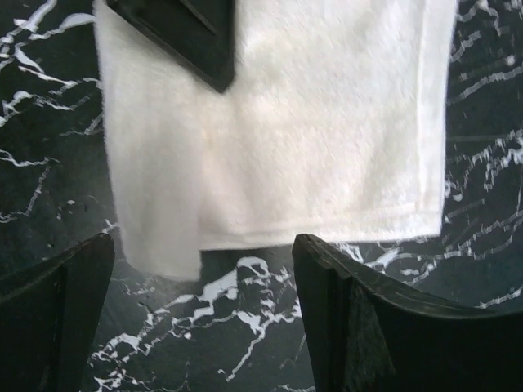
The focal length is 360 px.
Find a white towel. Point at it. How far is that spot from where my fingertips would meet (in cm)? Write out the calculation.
Where the fingertips would meet: pixel (202, 240), depth ≈ 14.9 cm
White towel: pixel (304, 153), depth ≈ 21.5 cm
Forward = object depth − fingertip depth = 21.5 − 14.9 = 6.6 cm
Right of the fingertips ≈ 5.8 cm
Down from the fingertips ≈ -4.5 cm
Straight-line distance = √(forward² + right² + down²) = √(6.6² + 5.8² + (-4.5)²) = 9.9 cm
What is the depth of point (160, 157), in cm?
19.0
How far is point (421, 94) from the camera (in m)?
0.208
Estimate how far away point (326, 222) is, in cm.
22.2
